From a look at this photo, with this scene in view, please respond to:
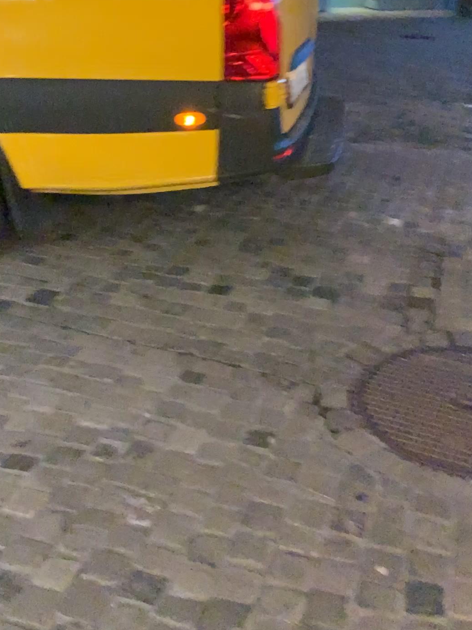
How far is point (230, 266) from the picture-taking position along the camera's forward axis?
3.16 m

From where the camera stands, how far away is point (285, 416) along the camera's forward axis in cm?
222

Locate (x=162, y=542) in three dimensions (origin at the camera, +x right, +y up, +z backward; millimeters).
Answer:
(-175, -544, -1737)

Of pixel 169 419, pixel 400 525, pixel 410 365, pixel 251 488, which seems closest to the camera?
pixel 400 525

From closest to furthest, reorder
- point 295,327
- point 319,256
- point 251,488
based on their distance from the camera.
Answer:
1. point 251,488
2. point 295,327
3. point 319,256

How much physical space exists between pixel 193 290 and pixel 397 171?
1.99 m

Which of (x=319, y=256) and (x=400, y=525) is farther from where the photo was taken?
(x=319, y=256)

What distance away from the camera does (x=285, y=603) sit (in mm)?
1573

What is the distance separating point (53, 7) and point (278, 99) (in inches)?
34.5

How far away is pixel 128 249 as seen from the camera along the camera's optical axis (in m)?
3.33

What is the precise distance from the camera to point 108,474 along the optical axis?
197 cm

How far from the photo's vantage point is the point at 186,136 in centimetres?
279

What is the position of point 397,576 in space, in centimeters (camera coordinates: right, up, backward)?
(37, -59, -164)

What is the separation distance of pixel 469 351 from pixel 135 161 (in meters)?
1.46

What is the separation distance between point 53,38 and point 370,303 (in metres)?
1.56

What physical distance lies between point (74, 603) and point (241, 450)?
2.16 ft

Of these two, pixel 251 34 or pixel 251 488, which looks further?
pixel 251 34

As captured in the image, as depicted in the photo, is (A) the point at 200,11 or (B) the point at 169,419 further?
(A) the point at 200,11

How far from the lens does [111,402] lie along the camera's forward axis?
2288mm

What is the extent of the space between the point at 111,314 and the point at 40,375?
469mm

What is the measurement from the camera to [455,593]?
159cm

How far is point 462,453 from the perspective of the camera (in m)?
2.06

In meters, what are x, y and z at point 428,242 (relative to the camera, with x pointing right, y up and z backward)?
(0.90, 0.34, -3.38)
